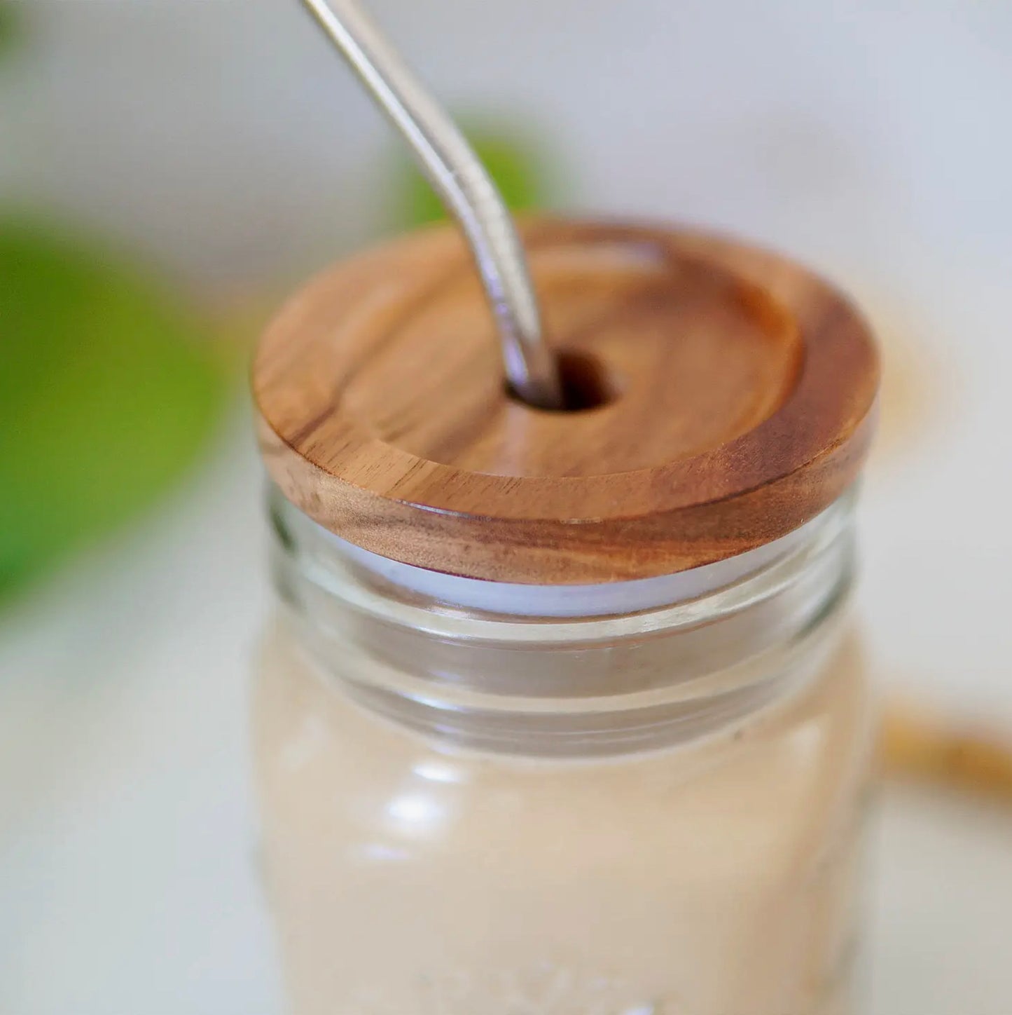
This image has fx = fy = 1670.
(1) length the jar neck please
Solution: About 76 mm
